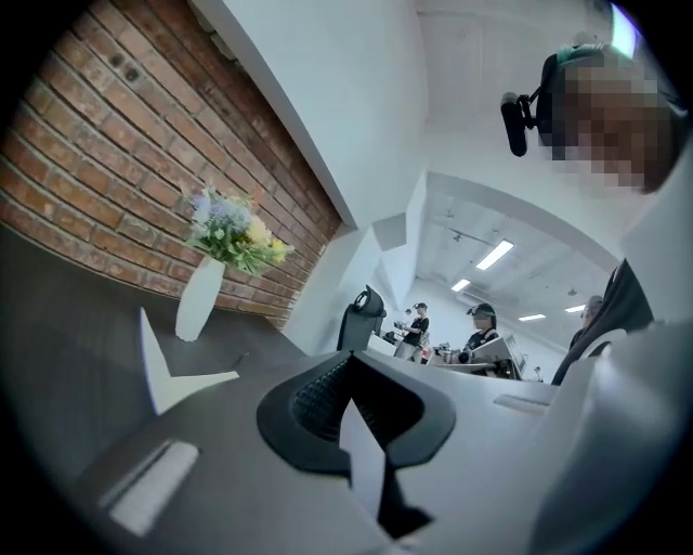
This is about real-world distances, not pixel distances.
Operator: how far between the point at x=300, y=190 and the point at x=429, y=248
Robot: 378 cm
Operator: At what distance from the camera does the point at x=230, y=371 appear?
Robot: 29 cm
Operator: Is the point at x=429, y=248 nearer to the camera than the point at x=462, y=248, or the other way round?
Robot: The point at x=462, y=248
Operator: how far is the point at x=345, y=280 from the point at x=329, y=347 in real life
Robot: 48 cm
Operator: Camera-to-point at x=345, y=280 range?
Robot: 93 cm
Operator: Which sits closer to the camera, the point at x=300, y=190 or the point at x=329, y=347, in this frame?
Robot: The point at x=300, y=190
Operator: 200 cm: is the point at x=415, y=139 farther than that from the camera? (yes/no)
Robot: No
